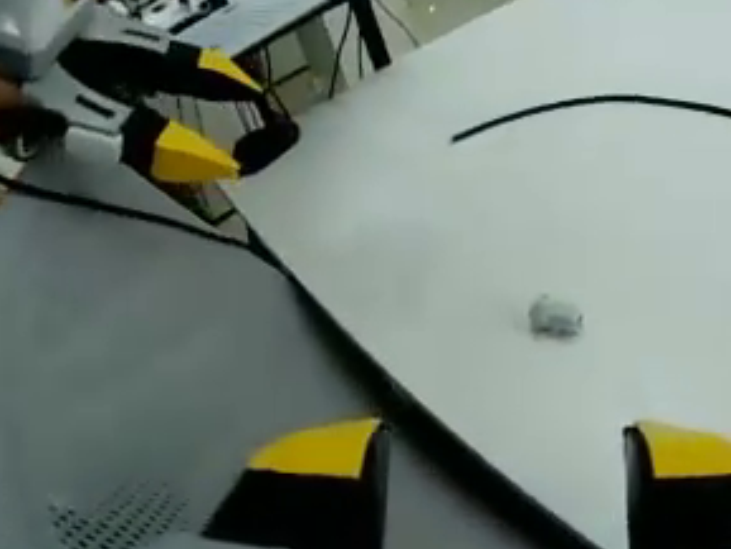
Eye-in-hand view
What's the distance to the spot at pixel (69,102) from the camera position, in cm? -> 24.2
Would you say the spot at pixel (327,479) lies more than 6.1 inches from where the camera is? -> No.
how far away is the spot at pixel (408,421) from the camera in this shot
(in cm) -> 33.1
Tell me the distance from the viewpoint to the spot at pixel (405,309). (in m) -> 0.391
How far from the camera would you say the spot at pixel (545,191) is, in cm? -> 42.3
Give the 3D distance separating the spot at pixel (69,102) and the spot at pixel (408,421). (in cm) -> 27.0
